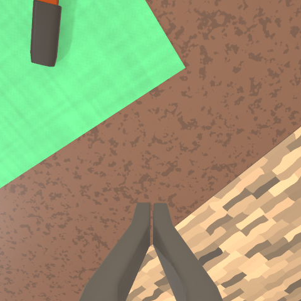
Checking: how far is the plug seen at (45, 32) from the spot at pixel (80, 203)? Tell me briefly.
13.3cm or so.

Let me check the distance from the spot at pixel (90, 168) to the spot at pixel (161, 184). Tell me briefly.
About 5.8cm.

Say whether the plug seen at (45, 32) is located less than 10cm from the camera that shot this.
no

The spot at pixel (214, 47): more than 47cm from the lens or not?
no

